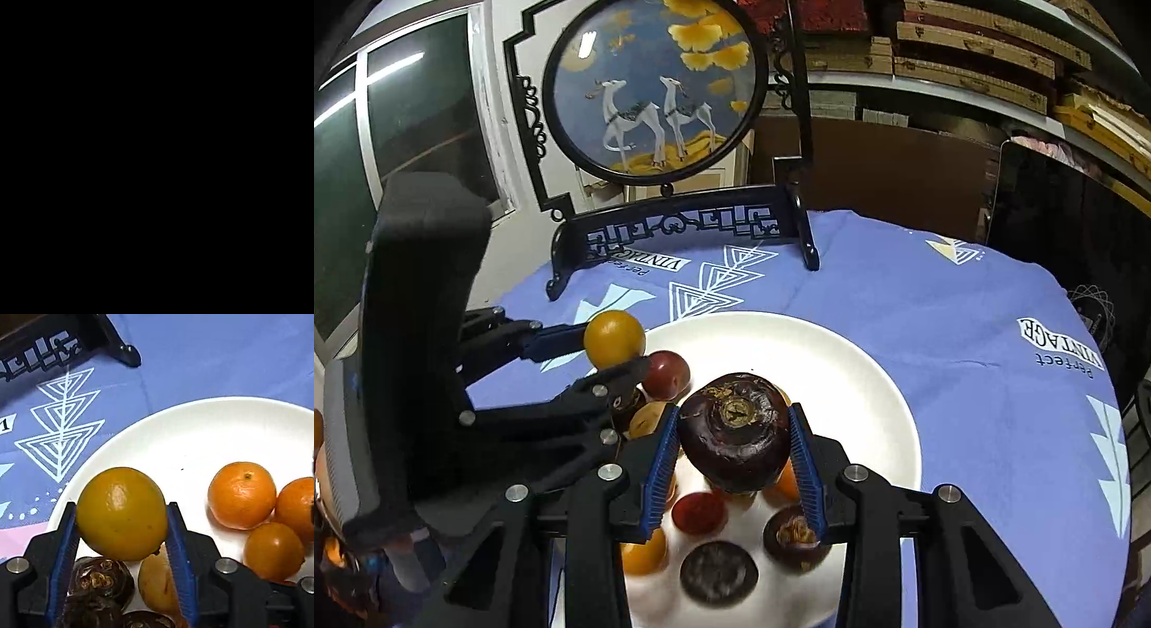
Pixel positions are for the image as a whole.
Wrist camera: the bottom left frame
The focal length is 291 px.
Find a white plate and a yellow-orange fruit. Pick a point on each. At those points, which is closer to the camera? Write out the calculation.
White plate: at (201, 426), depth ≈ 24.1 cm
Yellow-orange fruit: at (121, 512), depth ≈ 9.7 cm
Comparison: 9.7 < 24.1
Answer: yellow-orange fruit
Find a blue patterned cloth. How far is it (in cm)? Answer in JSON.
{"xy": [243, 355], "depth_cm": 33.6}
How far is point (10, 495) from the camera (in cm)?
26.4
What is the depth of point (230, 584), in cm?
6.8
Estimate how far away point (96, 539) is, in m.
0.098
